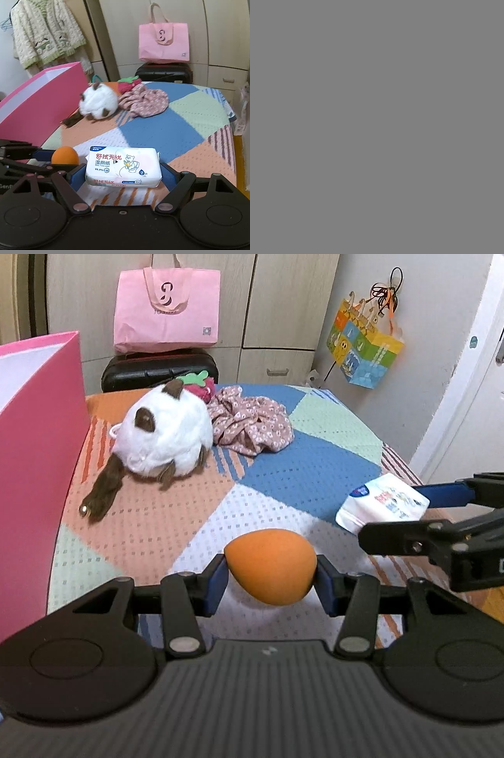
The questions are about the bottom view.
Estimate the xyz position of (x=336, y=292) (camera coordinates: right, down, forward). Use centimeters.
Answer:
(32.5, -84.6, 87.7)

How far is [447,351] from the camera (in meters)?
0.536

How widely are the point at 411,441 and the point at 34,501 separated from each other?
86.8 cm

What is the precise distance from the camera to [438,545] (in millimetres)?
105

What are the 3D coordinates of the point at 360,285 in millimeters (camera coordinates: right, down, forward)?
(379, -789, 759)

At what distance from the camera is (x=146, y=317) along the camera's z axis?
65.1 centimetres

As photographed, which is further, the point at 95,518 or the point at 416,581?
the point at 95,518

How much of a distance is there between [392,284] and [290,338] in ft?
1.568

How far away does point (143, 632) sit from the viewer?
149 mm

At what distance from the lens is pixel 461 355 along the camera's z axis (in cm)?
50.4

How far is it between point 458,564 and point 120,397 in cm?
37.9

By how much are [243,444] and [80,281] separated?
2.781ft

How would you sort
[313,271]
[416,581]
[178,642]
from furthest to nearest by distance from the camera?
[313,271], [416,581], [178,642]

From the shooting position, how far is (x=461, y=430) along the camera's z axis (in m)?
0.695

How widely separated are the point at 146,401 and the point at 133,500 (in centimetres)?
7.7

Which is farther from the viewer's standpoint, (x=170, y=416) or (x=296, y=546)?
(x=170, y=416)

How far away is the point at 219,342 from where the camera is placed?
0.918m

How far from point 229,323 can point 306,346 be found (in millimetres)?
355

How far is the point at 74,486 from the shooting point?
21.6cm

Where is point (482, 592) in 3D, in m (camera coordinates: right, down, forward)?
(0.212, 0.084, 0.197)

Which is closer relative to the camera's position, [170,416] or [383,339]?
[170,416]

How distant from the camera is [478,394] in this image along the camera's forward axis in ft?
1.969

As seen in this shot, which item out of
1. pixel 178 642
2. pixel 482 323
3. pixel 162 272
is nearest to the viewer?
pixel 178 642
